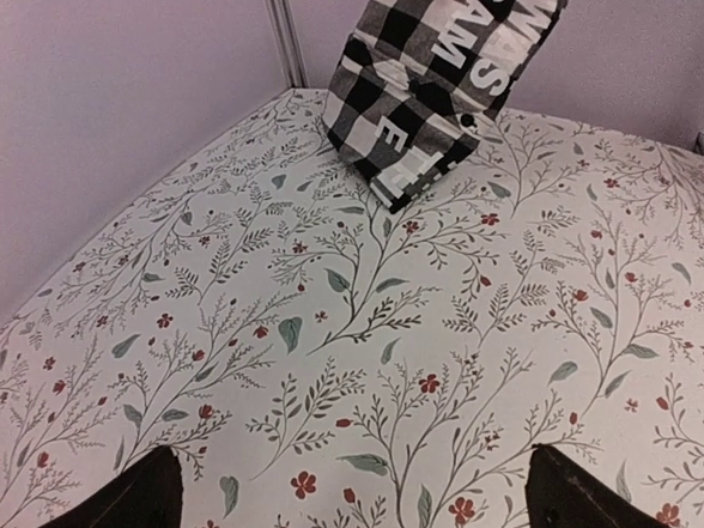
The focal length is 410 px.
depth from camera for the spot at x=536, y=491 Answer: Approximately 8.5 cm
depth from camera for the spot at x=594, y=293 Answer: Approximately 28.7 cm
depth from camera for the spot at x=339, y=426 Answer: Approximately 25.0 cm
depth from camera for the spot at x=205, y=42 Answer: Approximately 56.3 cm
depth from camera for the spot at x=305, y=163 Answer: Approximately 49.5 cm
depth from camera for the spot at x=347, y=297 Answer: Approximately 32.8 cm
need distance the spot at x=305, y=163 to the spot at x=517, y=119 Answer: Approximately 29.4 cm
